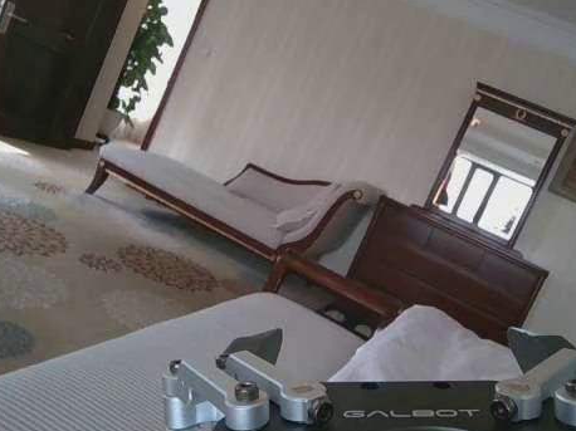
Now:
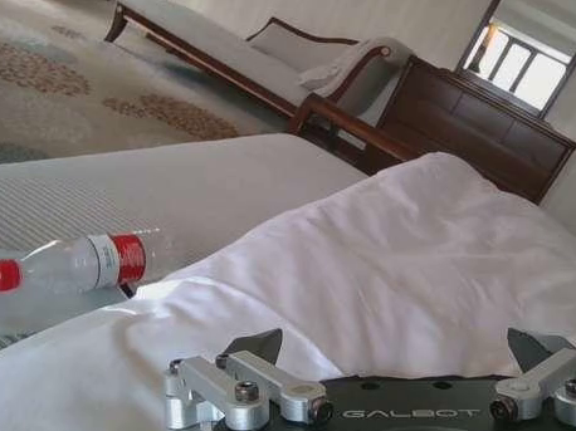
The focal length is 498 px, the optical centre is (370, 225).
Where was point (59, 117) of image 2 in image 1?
[34, 281]
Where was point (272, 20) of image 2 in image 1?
[248, 166]
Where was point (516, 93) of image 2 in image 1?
[483, 222]
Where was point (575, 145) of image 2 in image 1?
[546, 273]
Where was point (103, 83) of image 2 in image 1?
[81, 238]
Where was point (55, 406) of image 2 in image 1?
out of view
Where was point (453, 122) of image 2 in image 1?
[426, 256]
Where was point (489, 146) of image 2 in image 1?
[464, 278]
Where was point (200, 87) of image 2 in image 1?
[178, 232]
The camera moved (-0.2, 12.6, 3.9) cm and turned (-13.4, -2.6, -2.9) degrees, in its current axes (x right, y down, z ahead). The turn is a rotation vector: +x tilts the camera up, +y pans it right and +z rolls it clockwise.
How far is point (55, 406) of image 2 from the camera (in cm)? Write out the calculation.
Match in image 1: out of view, so can't triangulate
Depth by eye ≈ 23.3 cm
